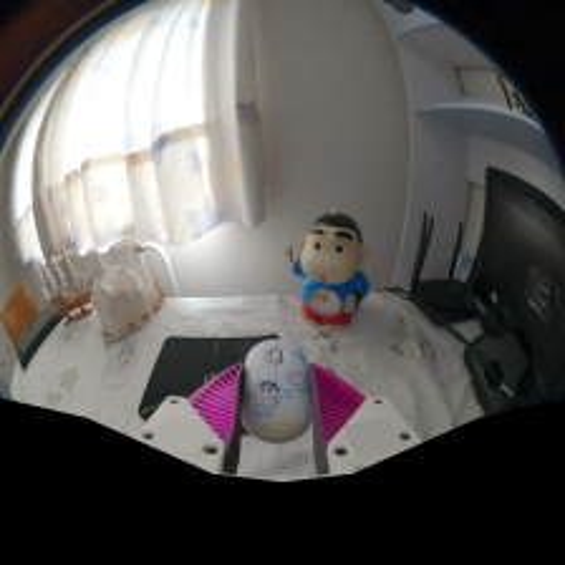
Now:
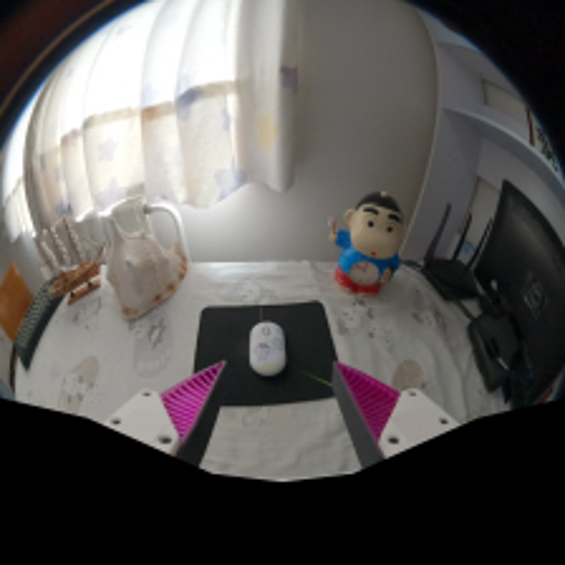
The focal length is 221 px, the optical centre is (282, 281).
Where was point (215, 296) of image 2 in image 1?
[180, 327]
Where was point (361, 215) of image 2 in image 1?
[310, 239]
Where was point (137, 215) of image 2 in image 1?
[129, 253]
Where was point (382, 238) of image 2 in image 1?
[332, 260]
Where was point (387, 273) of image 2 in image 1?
[350, 301]
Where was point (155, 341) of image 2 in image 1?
[122, 362]
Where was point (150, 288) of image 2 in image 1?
[124, 316]
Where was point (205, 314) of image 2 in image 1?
[168, 342]
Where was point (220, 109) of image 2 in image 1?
[187, 153]
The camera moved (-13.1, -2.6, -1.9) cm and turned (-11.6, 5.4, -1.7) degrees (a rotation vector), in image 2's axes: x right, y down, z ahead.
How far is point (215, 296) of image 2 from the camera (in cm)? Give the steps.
Match in image 1: (180, 327)
Lens distortion: too large to triangulate
Depth ≈ 45.9 cm
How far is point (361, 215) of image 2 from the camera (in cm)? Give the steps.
Match in image 1: (310, 239)
Lens distortion: too large to triangulate
Depth ≈ 37.9 cm
